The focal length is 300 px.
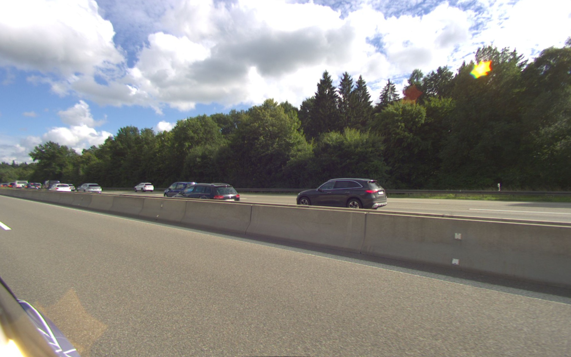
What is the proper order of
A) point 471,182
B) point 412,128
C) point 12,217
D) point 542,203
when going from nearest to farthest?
point 12,217, point 542,203, point 471,182, point 412,128

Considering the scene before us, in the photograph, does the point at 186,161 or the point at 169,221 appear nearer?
the point at 169,221

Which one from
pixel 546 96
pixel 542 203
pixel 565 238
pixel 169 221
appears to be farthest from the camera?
pixel 546 96

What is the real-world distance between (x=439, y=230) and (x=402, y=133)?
41.8 m

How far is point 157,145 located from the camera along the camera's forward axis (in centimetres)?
7298

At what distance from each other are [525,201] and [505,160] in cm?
1695

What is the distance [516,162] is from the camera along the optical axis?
3541 cm

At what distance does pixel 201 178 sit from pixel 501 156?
4949cm

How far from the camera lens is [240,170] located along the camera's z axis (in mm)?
50236

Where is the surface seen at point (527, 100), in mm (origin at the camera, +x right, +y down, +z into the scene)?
(27964, -8499, 33634)

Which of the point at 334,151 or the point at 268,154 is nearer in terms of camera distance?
the point at 334,151

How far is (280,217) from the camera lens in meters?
7.65

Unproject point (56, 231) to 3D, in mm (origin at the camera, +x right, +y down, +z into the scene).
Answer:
(-7062, 1646, 9336)

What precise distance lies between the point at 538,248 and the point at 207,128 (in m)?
63.6

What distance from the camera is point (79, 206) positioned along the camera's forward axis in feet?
61.1

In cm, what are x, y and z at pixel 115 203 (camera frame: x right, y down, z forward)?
(-845, 126, 1514)

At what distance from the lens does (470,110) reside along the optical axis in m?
36.6

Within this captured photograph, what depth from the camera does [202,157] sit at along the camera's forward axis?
5903 cm

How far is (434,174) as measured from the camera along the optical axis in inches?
1679

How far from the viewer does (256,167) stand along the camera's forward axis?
1957 inches

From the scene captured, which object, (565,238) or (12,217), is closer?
(565,238)

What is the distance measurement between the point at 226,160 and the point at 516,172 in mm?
41271

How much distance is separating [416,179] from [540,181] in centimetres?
1430
